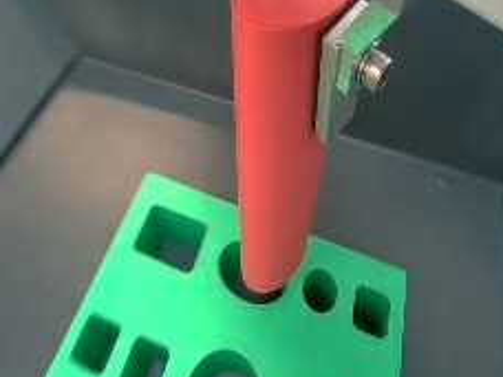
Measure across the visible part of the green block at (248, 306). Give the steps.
Actual span ≈ 23.8 cm
Opposite edges: (80, 306), (402, 306)
Span in the image = 402 - 80 = 322 px
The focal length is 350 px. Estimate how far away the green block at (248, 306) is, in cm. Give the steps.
Distance = focal length × actual span / span in the image = 350 × 23.8 / 322 = 25.9 cm
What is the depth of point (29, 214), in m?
0.337
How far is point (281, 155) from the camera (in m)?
0.138
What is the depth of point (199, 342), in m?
0.241
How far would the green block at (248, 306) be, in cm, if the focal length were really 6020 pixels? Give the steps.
Distance = focal length × actual span / span in the image = 6020 × 23.8 / 322 = 445.0 cm
